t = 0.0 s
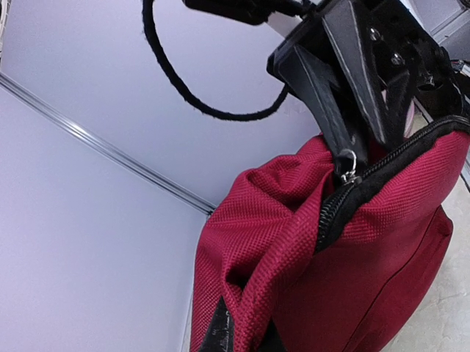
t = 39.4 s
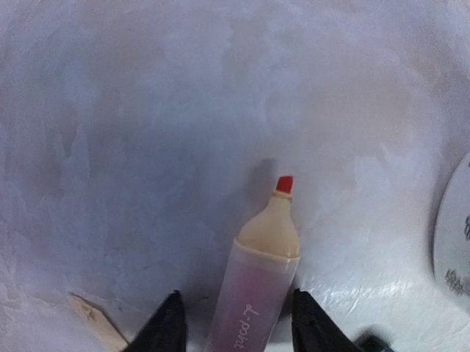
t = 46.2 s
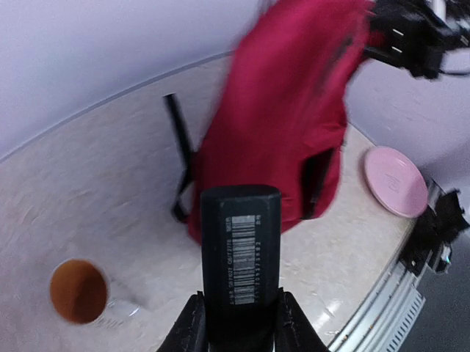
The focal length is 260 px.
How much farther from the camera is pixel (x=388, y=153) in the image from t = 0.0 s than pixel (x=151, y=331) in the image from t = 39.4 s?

3.0 centimetres

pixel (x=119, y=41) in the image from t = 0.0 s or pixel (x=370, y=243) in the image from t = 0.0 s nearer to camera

Pixel (x=370, y=243) in the image from t = 0.0 s

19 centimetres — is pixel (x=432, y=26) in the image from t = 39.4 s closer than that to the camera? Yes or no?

Yes

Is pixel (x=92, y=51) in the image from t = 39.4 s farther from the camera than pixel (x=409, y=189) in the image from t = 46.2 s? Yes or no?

No

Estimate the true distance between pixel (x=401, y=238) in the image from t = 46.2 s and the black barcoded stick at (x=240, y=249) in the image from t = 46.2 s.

55.0 centimetres

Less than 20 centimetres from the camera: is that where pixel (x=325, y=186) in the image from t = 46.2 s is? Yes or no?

No

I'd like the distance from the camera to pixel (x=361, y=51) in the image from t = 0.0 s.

9.9 centimetres

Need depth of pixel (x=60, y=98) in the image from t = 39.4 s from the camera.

9.2 centimetres

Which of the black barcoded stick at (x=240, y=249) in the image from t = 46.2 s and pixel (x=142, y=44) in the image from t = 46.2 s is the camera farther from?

Pixel (x=142, y=44) in the image from t = 46.2 s

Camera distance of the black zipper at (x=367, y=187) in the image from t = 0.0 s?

8.5 centimetres

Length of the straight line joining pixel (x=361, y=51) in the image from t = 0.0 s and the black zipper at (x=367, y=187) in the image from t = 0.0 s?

6.3 centimetres

